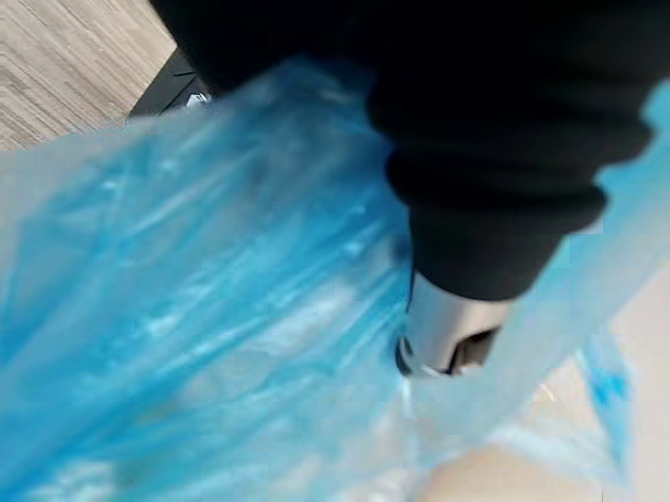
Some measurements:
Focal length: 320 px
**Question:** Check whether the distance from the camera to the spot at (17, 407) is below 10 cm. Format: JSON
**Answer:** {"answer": false}

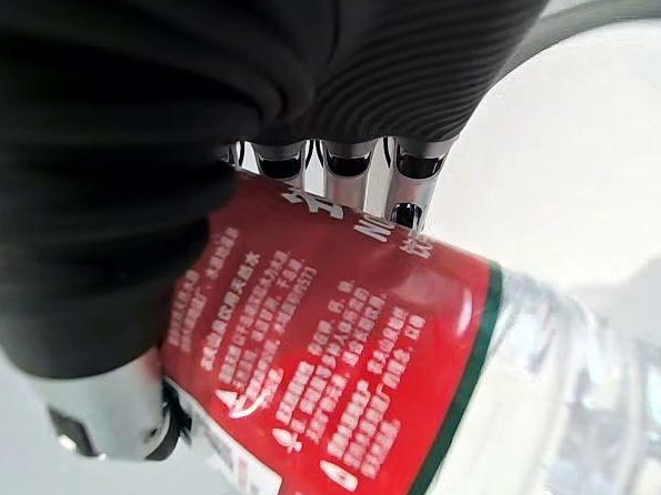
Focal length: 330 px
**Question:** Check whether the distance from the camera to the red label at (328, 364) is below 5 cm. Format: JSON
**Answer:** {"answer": false}

